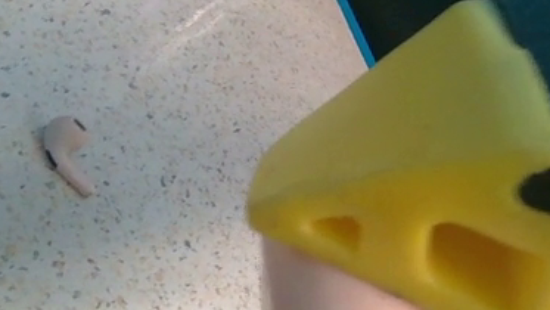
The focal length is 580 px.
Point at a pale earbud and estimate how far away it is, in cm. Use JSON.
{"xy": [65, 135], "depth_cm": 22.2}
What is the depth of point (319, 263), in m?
0.065
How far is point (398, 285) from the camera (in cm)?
6.1
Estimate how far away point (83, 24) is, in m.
0.279
